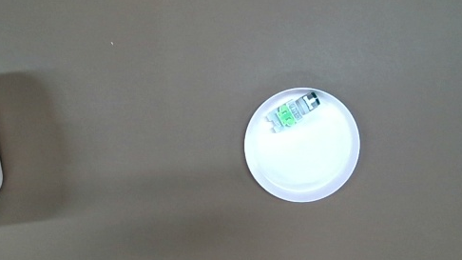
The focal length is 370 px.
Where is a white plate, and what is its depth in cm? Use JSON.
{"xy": [300, 163], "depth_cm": 60.9}
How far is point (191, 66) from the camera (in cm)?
60.3
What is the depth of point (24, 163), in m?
0.635
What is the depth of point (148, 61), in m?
0.606
